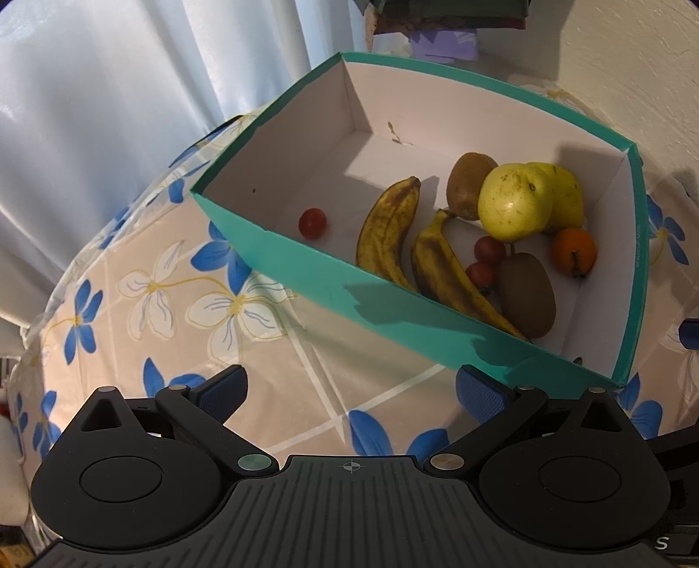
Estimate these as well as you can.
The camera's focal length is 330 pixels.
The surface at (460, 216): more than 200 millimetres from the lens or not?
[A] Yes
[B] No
A
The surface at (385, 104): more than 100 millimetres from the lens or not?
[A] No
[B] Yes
B
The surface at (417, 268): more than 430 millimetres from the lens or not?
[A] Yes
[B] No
B
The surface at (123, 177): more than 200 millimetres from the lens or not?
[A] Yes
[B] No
A
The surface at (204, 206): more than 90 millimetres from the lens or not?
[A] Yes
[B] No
A
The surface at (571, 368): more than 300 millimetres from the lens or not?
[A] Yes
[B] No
B
